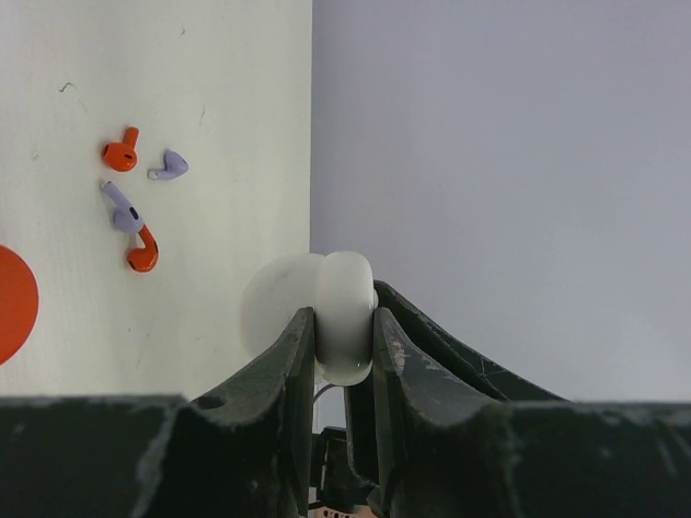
Question: Is the spot at (256, 372) farther from the camera than the spot at (244, 207)?
Answer: No.

Question: Is the distance from the camera to the spot at (137, 342) smaller than the distance from the camera to the spot at (589, 115)?
Answer: Yes.

Question: between the spot at (559, 150) and the spot at (298, 13) which is further from camera
Answer in a sentence.
Answer: The spot at (559, 150) sits farther back.

Question: Estimate the real-world distance between the spot at (137, 342) and the spot at (244, 207). Use centimetres. Tell me briefly.
Answer: Roughly 19.4cm.

Question: distance camera the spot at (566, 248)
Use centimetres. Answer in a sentence.
Answer: The depth is 71.7cm.

Question: Distance between the spot at (298, 13) and the spot at (559, 150) please
Use centimetres. Answer in a sentence.
Answer: I'd say 45.3cm.

